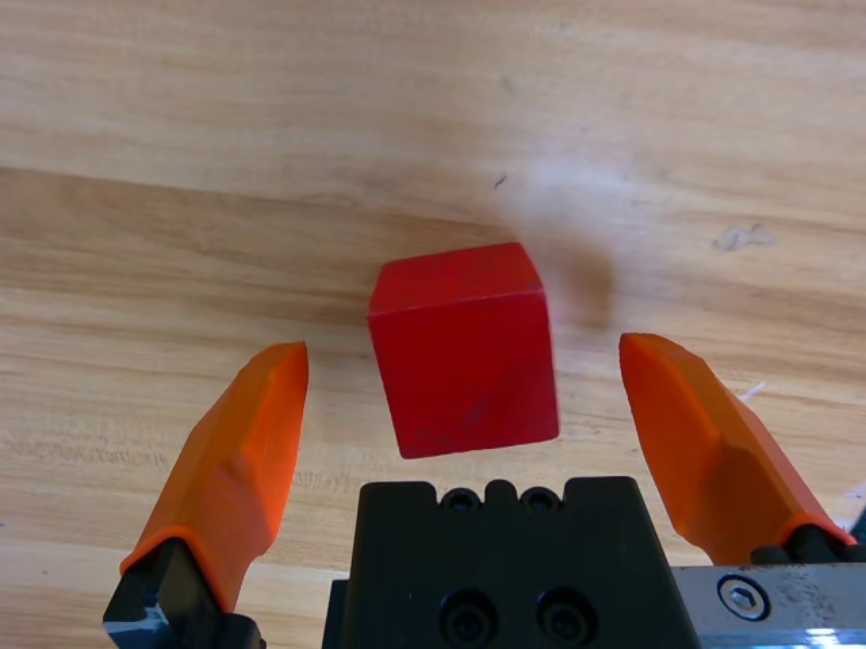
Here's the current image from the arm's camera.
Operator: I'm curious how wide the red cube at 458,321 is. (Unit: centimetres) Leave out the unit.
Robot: 3.8
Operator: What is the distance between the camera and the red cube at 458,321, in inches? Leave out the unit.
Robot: 4.6
